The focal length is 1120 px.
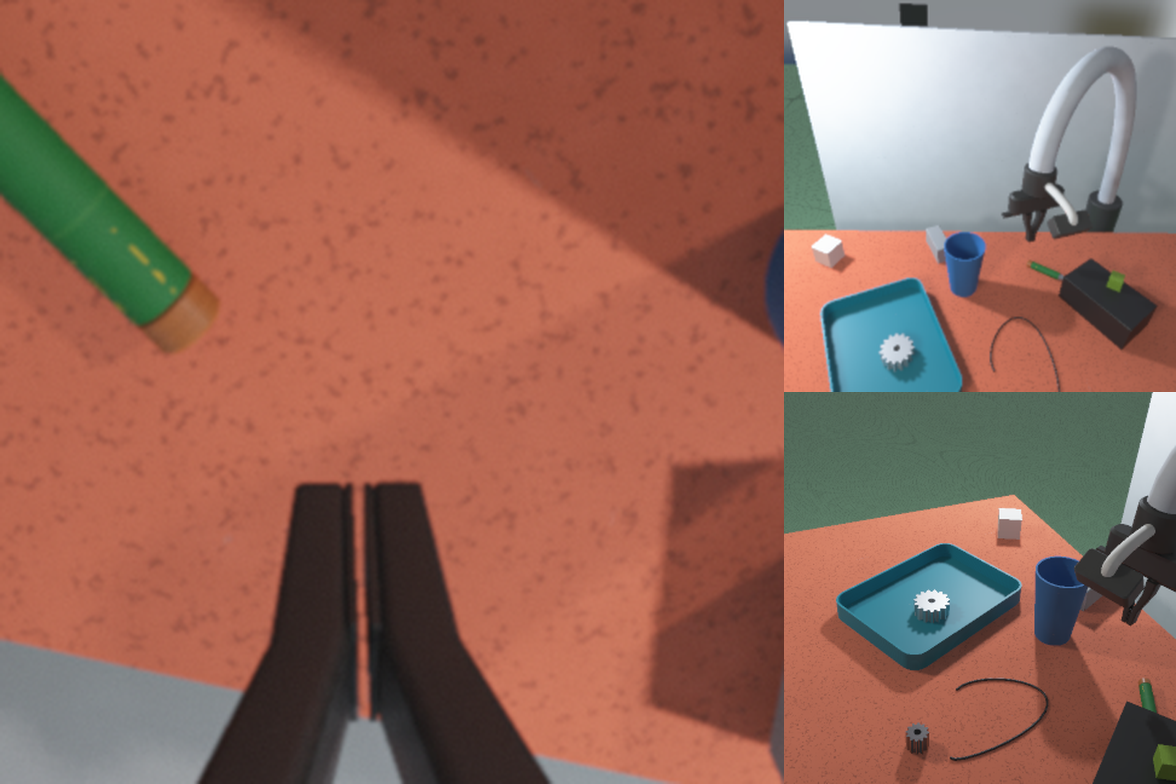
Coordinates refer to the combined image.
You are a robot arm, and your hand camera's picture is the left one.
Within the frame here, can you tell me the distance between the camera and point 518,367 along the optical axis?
0.25 m

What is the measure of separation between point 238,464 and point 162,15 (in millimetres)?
106

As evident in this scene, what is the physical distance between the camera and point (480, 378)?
10.02 inches

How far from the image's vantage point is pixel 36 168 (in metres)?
0.20

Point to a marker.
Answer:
[28, 162]

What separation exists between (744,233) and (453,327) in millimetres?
65

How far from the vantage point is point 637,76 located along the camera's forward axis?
21.8cm

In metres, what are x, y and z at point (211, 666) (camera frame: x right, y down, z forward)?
(-0.048, 0.073, 0.300)

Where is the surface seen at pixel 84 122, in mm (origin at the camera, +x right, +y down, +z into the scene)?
(-60, -53, 215)

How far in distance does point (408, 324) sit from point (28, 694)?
541 mm

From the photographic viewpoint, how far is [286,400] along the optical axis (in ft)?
0.83

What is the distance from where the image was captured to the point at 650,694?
1.038 ft

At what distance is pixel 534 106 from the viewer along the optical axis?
0.721 feet

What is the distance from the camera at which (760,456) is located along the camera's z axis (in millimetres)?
273

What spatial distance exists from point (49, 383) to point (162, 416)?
26mm
